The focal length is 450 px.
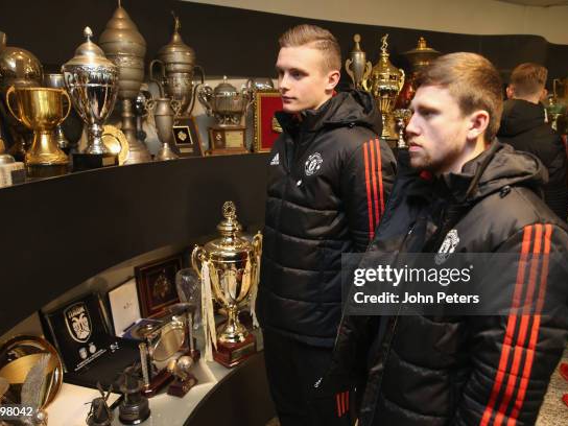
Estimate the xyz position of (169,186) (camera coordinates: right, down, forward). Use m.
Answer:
(-0.43, -0.10, 1.70)

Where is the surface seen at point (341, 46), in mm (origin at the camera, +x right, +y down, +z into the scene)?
(378, -1086, 2951)

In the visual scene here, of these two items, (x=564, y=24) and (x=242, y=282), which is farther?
(x=564, y=24)

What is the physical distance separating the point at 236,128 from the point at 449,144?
138cm

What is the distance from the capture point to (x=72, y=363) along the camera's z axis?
63.5 inches

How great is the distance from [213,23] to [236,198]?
36.1 inches

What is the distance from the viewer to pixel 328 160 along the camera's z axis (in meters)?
1.37

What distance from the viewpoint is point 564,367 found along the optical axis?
2.61m

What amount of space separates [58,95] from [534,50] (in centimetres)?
426

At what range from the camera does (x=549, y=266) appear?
790 millimetres

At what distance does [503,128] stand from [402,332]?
211 centimetres

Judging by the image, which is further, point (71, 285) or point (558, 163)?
point (558, 163)

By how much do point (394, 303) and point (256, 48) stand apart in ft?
6.19

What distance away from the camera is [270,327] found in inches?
59.9

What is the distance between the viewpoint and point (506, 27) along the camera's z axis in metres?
4.43

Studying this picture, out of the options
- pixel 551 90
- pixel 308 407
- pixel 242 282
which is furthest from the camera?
pixel 551 90

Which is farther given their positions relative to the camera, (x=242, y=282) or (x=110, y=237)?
(x=242, y=282)

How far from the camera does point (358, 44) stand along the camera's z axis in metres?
2.94

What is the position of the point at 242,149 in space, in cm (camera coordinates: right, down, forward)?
(-20, -31, 221)

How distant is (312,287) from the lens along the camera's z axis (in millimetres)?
1406

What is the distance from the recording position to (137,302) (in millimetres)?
2055

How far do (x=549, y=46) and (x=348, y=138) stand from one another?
13.8ft

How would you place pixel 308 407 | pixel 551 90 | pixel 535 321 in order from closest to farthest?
pixel 535 321, pixel 308 407, pixel 551 90
